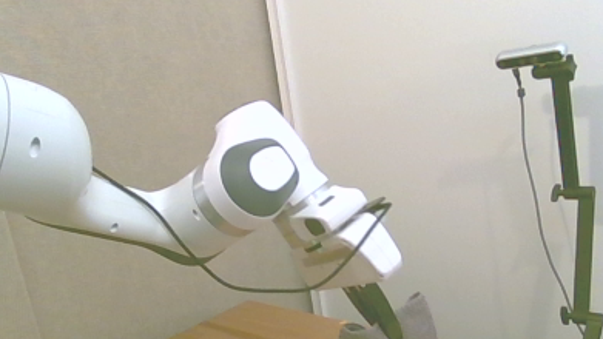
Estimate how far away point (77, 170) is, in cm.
50.7
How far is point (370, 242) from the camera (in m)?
0.678
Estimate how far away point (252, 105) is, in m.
0.701
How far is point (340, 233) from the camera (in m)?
0.681
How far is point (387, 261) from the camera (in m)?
0.681
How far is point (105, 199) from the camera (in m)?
0.627
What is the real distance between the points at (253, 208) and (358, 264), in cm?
14.8
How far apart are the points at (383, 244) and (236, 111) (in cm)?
22.5
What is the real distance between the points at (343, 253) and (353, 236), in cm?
5.7
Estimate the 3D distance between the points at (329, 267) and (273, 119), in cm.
19.6
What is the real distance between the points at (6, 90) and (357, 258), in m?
0.387
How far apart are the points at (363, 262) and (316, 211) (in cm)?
7.9
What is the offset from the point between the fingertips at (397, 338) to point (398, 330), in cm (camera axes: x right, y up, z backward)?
0.1, 1.1, 0.8
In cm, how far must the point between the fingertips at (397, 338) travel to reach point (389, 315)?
3.8
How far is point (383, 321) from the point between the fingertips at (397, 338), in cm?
3.8
